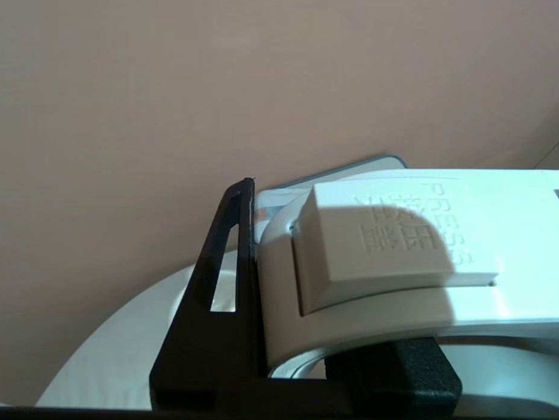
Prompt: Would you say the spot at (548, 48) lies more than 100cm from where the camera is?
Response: no

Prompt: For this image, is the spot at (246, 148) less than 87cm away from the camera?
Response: yes

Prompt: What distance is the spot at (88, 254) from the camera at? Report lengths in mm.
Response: 423mm

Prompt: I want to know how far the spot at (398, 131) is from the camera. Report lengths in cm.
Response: 46.1cm

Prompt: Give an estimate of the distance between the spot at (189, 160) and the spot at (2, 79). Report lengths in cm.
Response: 16.3cm

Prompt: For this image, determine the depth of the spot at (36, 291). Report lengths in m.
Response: 0.439m

